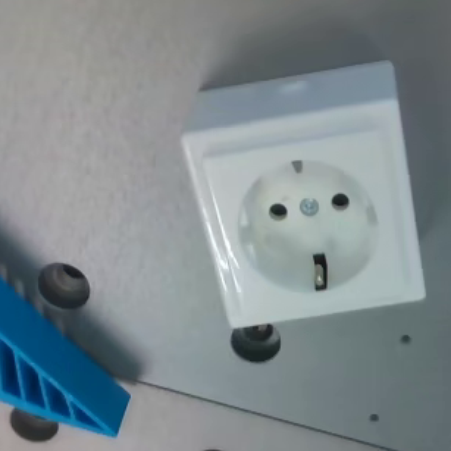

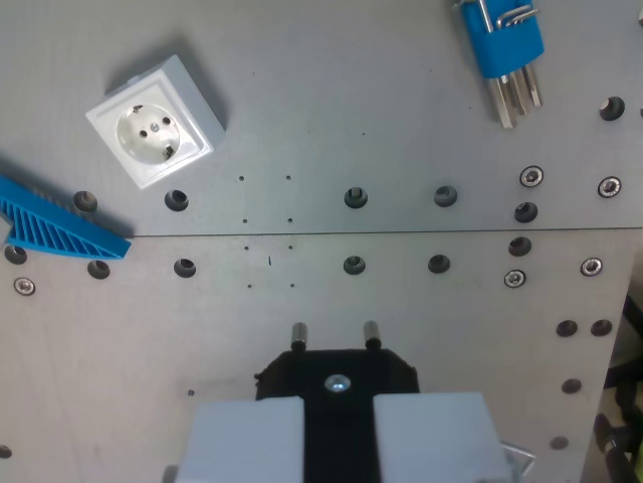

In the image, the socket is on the left.
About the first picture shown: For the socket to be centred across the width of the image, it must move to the left.
